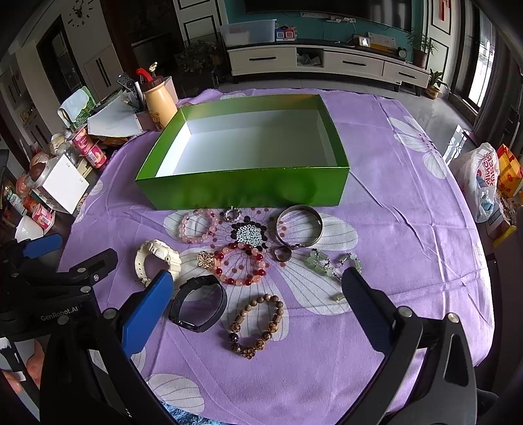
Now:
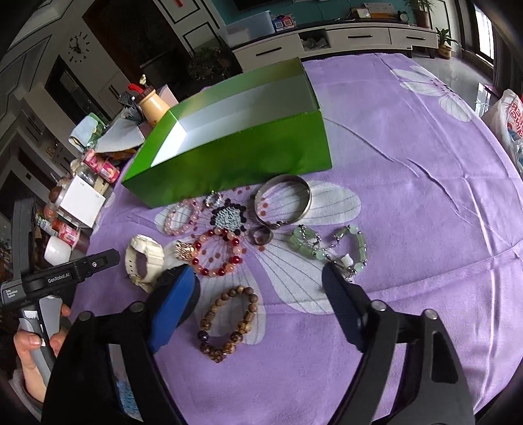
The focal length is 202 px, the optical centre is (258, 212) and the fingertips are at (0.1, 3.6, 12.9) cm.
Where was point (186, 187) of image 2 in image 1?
[200, 196]
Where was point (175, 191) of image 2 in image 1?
[187, 197]
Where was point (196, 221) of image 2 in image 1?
[215, 232]
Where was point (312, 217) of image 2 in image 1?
[322, 243]
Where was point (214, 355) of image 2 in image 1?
[246, 353]
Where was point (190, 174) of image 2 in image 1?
[206, 185]
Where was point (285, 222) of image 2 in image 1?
[303, 245]
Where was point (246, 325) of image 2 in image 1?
[276, 325]
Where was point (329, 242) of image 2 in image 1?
[335, 264]
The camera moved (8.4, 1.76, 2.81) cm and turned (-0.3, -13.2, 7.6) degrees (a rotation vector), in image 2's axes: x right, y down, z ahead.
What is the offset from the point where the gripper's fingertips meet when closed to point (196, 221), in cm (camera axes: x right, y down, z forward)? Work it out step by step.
Same point in image 1: (215, 232)
Lens distortion: small
Without the rotation = (215, 232) rotated by (0.3, 13.2, -7.6) degrees = (265, 233)
Shift in x = 265 − 196 = 69 px
Pixels from centre = 265 − 258 = 7 px
Depth = (focal length × move right − pixels from centre × move ahead) ÷ shift = (202 × 8.4 − 7 × 2.81) ÷ 69 = (1696.8 − 19.67) ÷ 69 = 1677.13 ÷ 69 = 24.3 cm
Right of the camera ≈ -7.7 cm
Down from the camera ≈ 1.1 cm
From the fingertips = (right, down, depth) − fingertips = (-7.7, 1.1, 24.3) − (0.1, 3.6, 12.9) = (-7.8, -2.5, 11.4) cm
If I closed now, would that point be between the fingertips? no
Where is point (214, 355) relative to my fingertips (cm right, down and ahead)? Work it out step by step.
Same point in image 1: (246, 353)
Lens distortion: too large to triangulate
Depth by eye ≈ 13.8 cm
Right of the camera ≈ -3.8 cm
Down from the camera ≈ 12.2 cm
From the fingertips = (right, down, depth) − fingertips = (-3.8, 12.2, 13.8) − (0.1, 3.6, 12.9) = (-3.9, 8.6, 0.9) cm
If I closed now, would that point be between the fingertips? no
